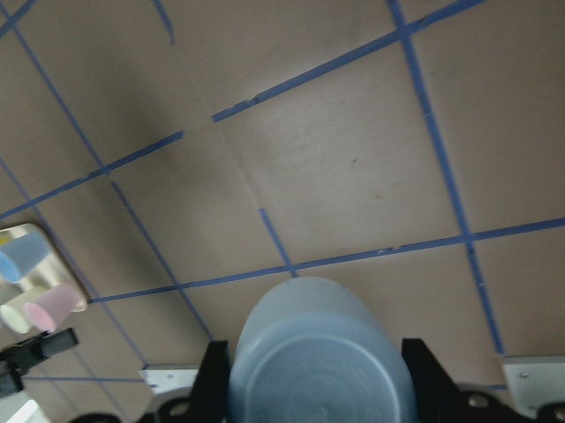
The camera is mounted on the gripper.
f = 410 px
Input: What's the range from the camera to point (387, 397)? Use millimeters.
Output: 123mm
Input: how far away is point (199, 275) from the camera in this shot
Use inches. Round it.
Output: 27in
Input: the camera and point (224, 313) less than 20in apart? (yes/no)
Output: No
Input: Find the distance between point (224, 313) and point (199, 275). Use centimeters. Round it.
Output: 8cm
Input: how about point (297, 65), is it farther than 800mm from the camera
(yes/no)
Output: No
